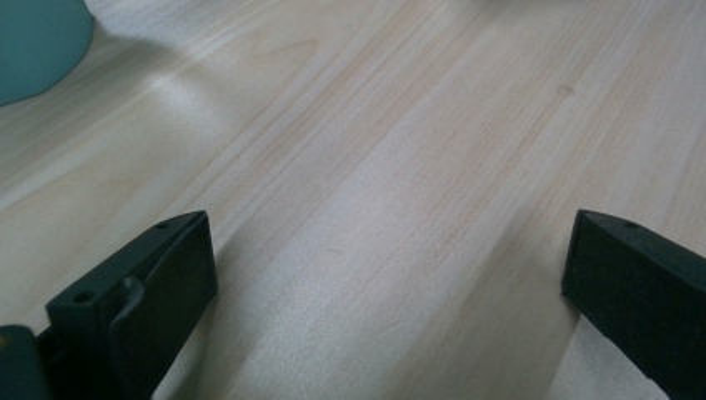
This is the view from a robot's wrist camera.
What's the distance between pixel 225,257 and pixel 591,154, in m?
roughly 0.119m

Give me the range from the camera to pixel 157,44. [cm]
roughly 13.8cm

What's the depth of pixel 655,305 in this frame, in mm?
roughly 65mm

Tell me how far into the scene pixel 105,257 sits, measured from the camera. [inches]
roughly 3.9in

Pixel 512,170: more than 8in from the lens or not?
no

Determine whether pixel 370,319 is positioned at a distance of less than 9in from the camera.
yes

